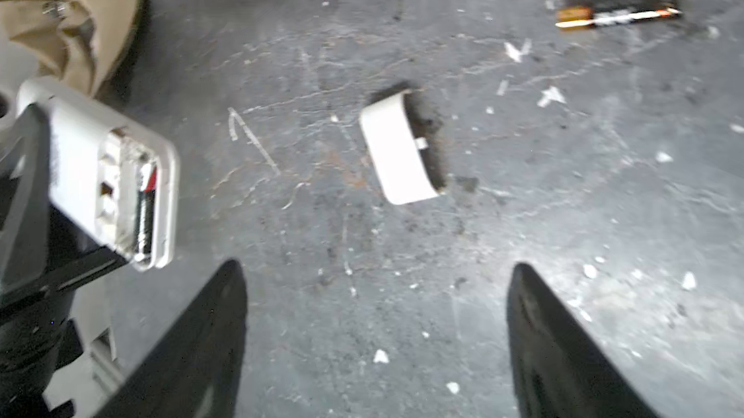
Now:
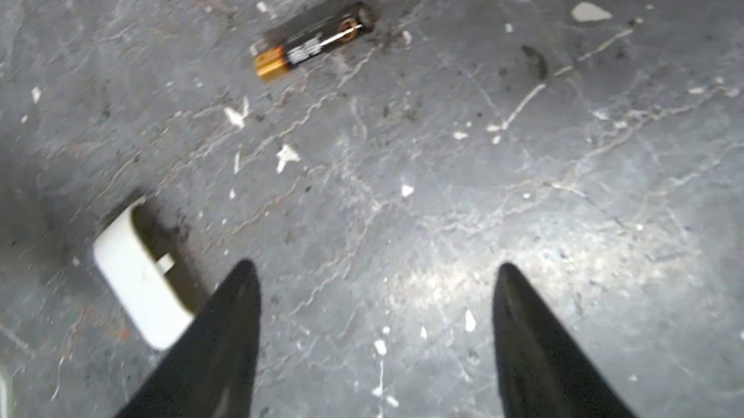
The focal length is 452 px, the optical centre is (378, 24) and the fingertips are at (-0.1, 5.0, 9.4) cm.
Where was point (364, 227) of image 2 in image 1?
[608, 174]
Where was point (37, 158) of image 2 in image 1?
[326, 35]
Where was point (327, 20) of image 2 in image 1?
out of view
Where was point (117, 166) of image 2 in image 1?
[393, 59]
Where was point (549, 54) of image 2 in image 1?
out of view
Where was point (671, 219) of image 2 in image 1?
out of view
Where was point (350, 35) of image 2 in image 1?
[662, 16]
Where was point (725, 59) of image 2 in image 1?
out of view
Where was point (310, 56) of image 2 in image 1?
[615, 23]
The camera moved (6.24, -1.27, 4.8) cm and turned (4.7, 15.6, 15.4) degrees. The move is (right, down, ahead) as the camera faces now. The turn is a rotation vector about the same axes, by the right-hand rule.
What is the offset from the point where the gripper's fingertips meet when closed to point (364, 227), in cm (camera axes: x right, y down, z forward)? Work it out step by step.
Same point in image 1: (608, 174)
Lens distortion: small
Without the rotation = (608, 174) rotated by (-4.7, -15.6, -15.4) degrees = (506, 152)
Parallax in x = 506 - 364 = 142 px
Pixels from centre = 506 - 378 = 128 px
Depth = (focal length × move right - pixels from centre × move ahead) / parallax = (452 × 6.24 - 128 × 4.8) / 142 = (2820.48 - 614.4) / 142 = 2206.08 / 142 = 15.5 cm
Right of the camera ≈ -0.4 cm
Down from the camera ≈ 6.6 cm
From the fingertips = (right, down, depth) - fingertips = (-0.4, 6.6, 15.5) - (-0.1, 5.0, 9.4) = (-0.3, 1.6, 6.1) cm
Would closing now pinch that exact spot? no
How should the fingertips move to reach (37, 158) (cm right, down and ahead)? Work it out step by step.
Same point in image 1: (326, 35)
Lens distortion: small
Without the rotation = (326, 35) rotated by (-4.7, -15.6, -15.4) degrees = (205, 106)
Parallax in x = 205 - 37 = 168 px
Pixels from centre = 205 - 378 = -173 px
Depth = (focal length × move right - pixels from centre × move ahead) / parallax = (452 × 6.24 - (-173) × 4.8) / 168 = (2820.48 - (-830.4)) / 168 = 3650.88 / 168 = 21.7 cm
Right of the camera ≈ -16.3 cm
Down from the camera ≈ 6.0 cm
From the fingertips = (right, down, depth) - fingertips = (-16.3, 6.0, 21.7) - (-0.1, 5.0, 9.4) = (-16.2, 1.0, 12.3) cm
Would closing now pinch that exact spot? no
